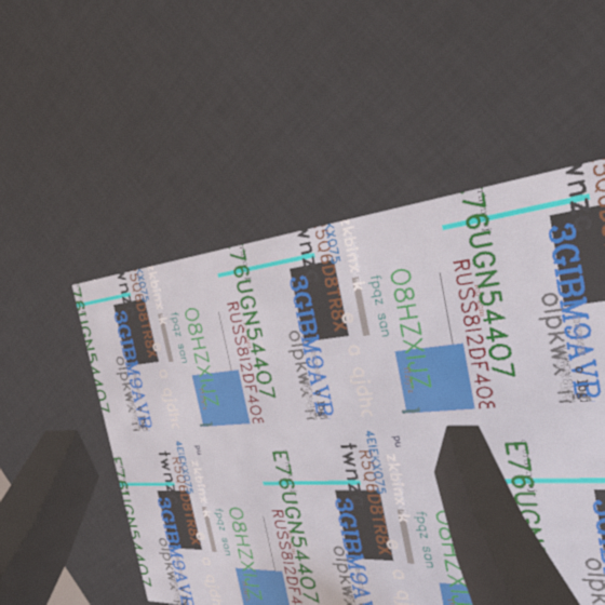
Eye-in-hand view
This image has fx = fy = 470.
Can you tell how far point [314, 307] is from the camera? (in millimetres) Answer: About 233 mm.
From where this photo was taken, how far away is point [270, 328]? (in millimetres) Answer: About 243 mm.
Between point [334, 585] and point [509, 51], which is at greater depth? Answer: Point [334, 585].
